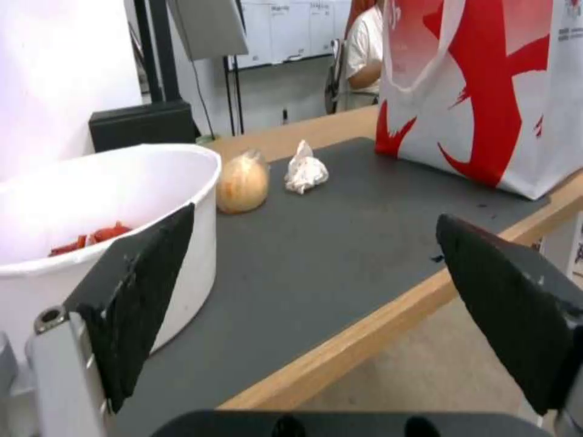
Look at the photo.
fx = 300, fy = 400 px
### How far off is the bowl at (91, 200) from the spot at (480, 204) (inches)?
19.4 inches

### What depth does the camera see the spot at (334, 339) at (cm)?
24.1 centimeters

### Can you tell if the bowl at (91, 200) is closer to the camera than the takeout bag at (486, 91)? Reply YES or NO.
YES

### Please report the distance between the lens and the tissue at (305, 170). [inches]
18.6 inches

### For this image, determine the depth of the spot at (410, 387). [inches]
43.4 inches

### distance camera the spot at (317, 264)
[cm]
32.0 centimeters

